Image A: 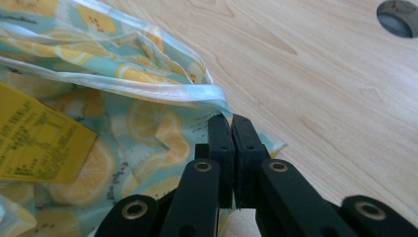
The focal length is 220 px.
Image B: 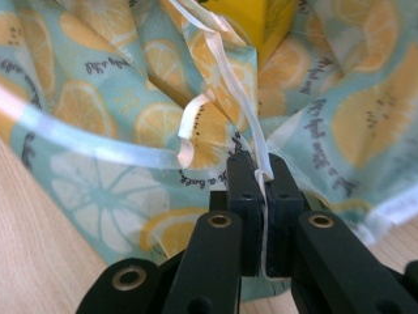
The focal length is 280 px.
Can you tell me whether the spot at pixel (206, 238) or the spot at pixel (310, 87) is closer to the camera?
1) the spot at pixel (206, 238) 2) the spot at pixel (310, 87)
1
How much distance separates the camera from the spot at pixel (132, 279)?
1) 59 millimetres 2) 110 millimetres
1
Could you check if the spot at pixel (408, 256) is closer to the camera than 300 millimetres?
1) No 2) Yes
2
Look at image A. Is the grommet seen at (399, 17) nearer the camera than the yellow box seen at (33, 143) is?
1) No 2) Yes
1
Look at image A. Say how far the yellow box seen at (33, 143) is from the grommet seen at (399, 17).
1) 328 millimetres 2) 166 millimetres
1
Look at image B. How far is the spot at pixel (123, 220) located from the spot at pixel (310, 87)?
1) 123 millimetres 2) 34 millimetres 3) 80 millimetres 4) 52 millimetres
1
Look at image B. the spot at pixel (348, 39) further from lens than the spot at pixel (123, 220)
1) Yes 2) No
1
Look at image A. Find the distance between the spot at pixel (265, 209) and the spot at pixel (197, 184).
25 millimetres
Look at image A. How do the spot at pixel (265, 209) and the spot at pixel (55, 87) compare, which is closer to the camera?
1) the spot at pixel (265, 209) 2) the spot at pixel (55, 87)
1
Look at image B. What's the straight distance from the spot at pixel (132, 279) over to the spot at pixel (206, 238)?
17 millimetres
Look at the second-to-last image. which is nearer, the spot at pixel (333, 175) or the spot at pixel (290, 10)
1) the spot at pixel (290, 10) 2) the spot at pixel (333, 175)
2
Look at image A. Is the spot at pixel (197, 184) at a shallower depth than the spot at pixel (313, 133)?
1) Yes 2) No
1
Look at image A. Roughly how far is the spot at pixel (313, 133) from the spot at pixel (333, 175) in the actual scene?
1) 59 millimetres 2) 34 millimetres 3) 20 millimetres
2
